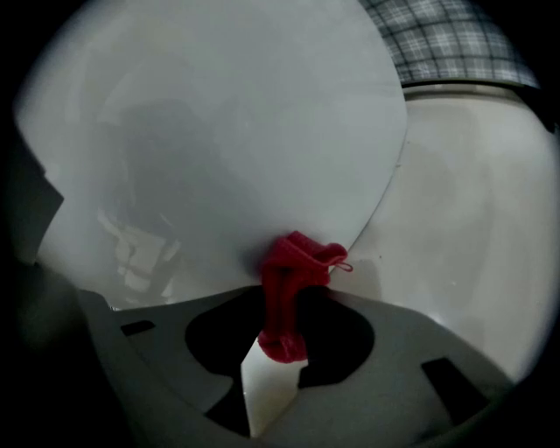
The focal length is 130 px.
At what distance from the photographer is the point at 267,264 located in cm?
9.7

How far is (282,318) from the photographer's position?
91 millimetres

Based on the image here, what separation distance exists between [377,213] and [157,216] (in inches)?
9.61

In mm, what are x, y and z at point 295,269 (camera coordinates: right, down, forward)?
(11, 37, 95)

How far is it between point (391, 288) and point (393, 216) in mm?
96

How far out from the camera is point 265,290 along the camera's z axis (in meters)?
0.093

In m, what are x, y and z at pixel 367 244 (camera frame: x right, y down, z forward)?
(0.121, 0.033, 0.163)

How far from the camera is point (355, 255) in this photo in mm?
169

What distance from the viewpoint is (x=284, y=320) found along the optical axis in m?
0.089

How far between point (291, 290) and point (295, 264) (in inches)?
0.75

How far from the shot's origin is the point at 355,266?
0.162 meters

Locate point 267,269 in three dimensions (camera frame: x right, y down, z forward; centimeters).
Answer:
(-1.0, 3.7, 9.6)

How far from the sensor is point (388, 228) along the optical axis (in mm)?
151

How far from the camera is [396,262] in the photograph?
12.5 cm

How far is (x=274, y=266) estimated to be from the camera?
9.7cm
